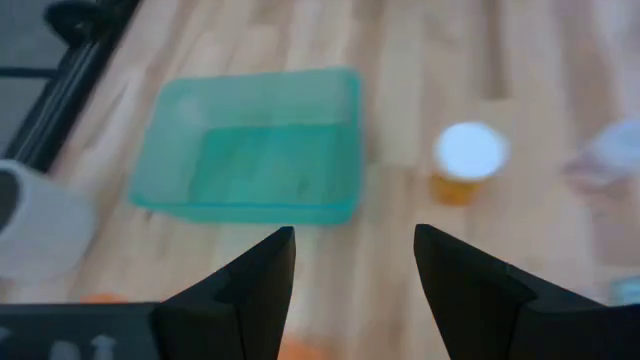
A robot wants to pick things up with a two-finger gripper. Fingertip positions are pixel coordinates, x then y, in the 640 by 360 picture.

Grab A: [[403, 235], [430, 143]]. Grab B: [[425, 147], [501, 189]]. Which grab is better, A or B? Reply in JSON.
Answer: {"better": "B", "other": "slips"}

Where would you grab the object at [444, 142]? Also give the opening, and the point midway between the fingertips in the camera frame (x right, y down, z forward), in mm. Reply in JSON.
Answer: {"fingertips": [[421, 152], [503, 187]], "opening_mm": 66, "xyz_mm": [108, -11, 254]}

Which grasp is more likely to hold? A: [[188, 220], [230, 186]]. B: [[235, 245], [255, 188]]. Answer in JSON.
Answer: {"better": "B", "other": "too_narrow"}

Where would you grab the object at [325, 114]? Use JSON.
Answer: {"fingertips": [[221, 235], [228, 197]]}

